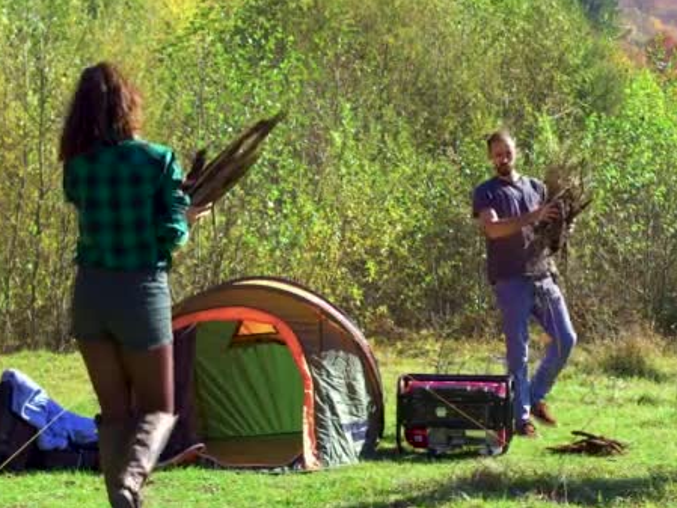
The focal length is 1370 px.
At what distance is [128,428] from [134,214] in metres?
0.81

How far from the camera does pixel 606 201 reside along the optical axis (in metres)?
18.0

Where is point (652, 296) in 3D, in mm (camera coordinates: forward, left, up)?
(18397, -4184, -563)

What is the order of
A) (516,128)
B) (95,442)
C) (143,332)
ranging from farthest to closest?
(516,128) → (95,442) → (143,332)

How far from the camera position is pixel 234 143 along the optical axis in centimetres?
683

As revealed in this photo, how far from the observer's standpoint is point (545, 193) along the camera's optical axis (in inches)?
357

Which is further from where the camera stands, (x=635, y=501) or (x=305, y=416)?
(x=305, y=416)

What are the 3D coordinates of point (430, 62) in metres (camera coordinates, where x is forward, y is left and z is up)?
(25.34, -1.69, 3.53)

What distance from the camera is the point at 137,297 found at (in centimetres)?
507

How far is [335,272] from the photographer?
17.4 meters

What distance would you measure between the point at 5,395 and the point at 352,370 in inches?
85.0

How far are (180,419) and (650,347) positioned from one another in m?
7.27

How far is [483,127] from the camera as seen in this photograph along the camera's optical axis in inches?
882

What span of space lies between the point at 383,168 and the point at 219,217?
3561 millimetres

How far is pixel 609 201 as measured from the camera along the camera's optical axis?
1807 cm

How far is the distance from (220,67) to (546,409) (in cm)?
806

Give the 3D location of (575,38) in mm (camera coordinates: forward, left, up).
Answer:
(26072, -4480, 4082)

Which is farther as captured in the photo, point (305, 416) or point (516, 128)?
point (516, 128)

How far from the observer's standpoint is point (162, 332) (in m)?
5.13

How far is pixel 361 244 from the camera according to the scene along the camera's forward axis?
17.9 m

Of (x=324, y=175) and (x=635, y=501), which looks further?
(x=324, y=175)

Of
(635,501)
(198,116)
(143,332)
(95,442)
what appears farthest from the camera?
(198,116)

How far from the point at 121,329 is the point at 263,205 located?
38.5 ft
